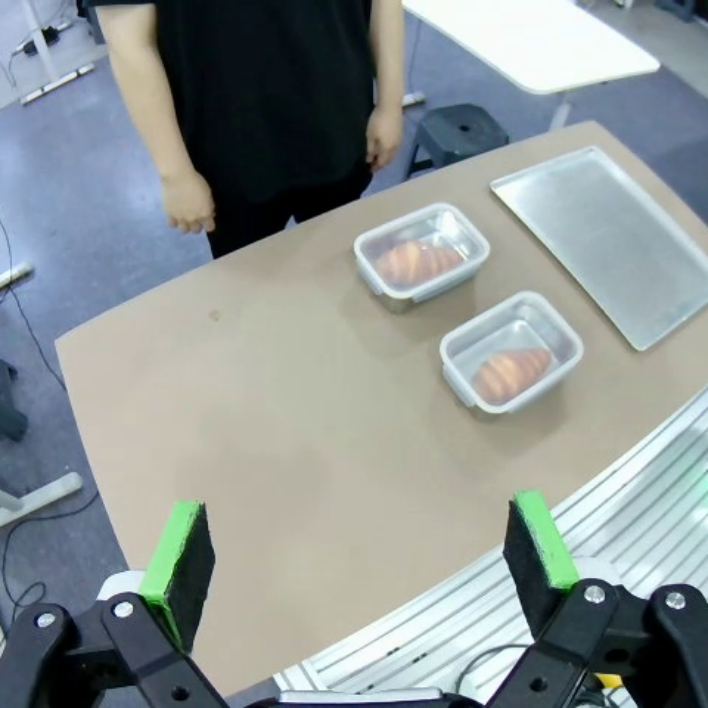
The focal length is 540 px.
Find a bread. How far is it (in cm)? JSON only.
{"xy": [512, 369], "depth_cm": 71.4}
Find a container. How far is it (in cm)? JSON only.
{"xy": [525, 320], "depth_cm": 78.5}
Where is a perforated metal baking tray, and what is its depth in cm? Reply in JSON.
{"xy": [611, 235], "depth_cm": 89.5}
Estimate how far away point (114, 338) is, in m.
0.78
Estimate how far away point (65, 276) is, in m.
1.93
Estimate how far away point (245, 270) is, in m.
0.84
